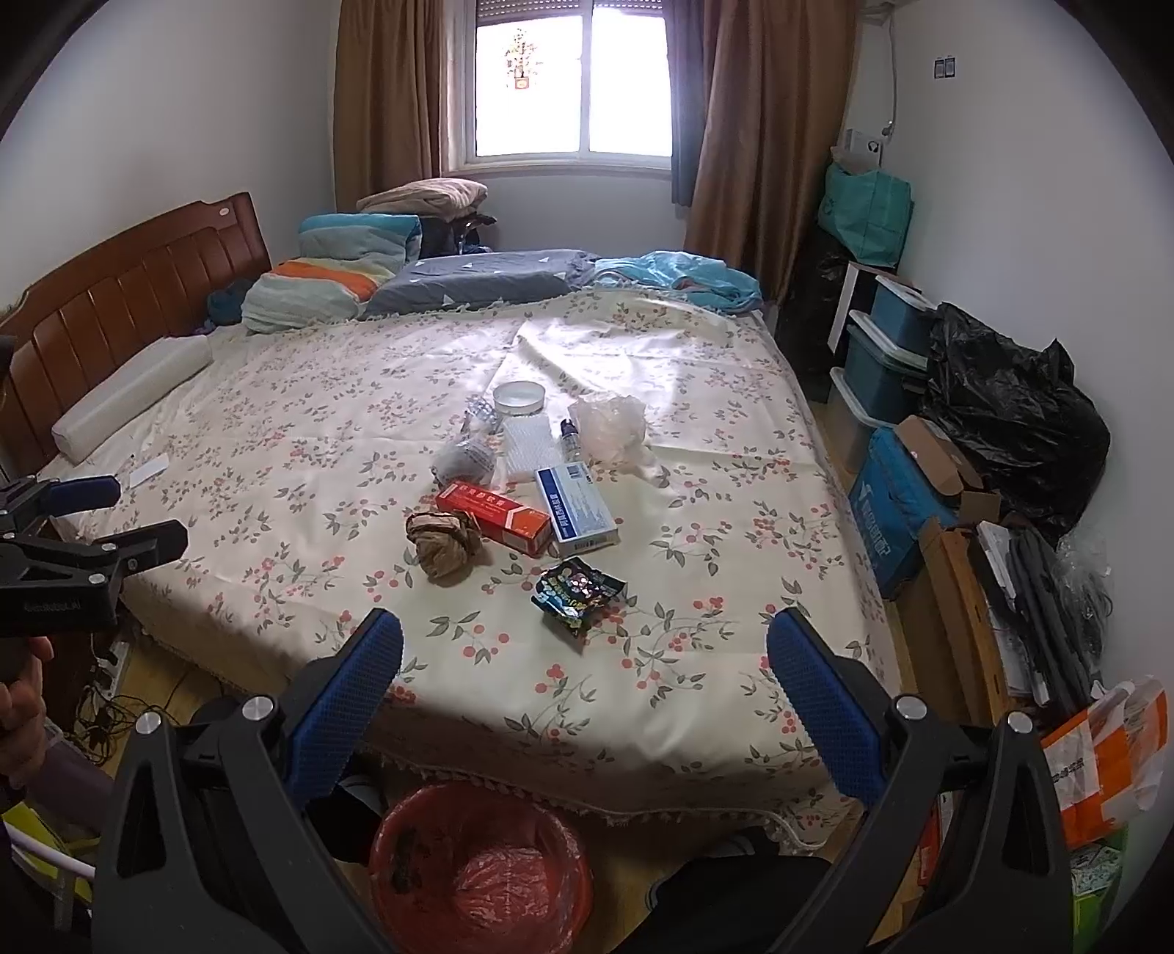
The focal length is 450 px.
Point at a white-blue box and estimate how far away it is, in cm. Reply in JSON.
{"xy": [574, 511], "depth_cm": 51.1}
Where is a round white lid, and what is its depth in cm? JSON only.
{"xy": [519, 397], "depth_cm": 73.6}
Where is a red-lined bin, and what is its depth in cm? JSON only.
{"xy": [481, 867], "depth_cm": 59.7}
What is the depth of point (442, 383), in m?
0.806
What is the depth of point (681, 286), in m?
1.087
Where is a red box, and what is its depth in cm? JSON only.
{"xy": [494, 516], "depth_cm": 49.3}
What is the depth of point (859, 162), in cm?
133.3
